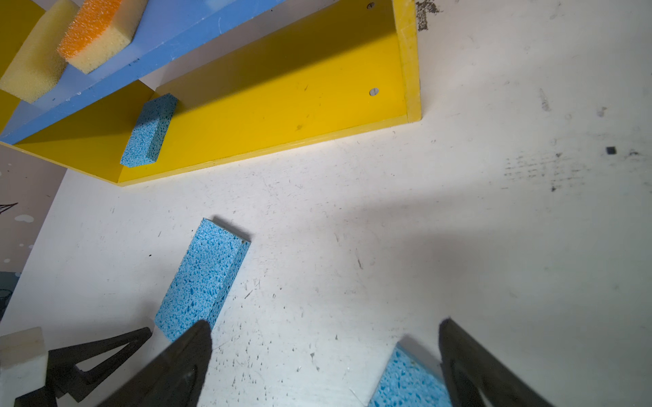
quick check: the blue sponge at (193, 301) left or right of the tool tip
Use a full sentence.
To bring the tool in line with the blue sponge at (193, 301), nudge it left.
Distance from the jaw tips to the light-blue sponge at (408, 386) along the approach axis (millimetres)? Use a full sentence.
To be level with the light-blue sponge at (408, 386), the gripper must still advance 21 mm.
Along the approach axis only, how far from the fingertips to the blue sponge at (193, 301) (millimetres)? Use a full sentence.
To be level with the blue sponge at (193, 301), the gripper must still advance 113 mm.
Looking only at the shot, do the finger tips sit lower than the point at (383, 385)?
No.
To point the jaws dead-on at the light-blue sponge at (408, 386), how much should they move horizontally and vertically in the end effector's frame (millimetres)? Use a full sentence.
The alignment correction needed for the light-blue sponge at (408, 386) in the tool frame is 54 mm right and 79 mm down.
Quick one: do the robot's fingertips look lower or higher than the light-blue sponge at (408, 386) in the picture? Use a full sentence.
The robot's fingertips are higher in the picture.
